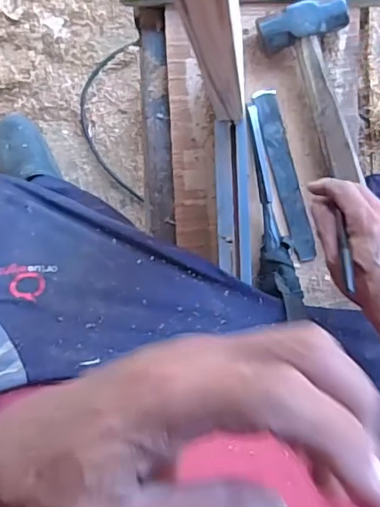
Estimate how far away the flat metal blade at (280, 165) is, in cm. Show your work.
Opposite edges: (261, 90), (307, 261)
Physical span ~ 21.3 cm
Span in pixels = sqrt((307 - 261)**2 + (261 - 90)**2) = 177 px
Focal length ~ 540 px
Distance from the camera = focal length * physical span / span in pixels = 540 * 21.3 / 177 = 65.0 cm
